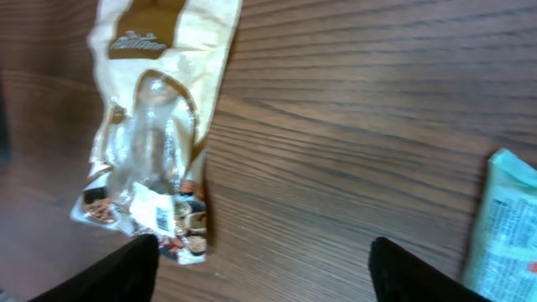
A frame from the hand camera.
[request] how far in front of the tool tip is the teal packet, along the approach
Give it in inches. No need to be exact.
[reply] 1
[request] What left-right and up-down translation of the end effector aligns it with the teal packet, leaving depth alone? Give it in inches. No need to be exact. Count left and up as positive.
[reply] (-4, -2)
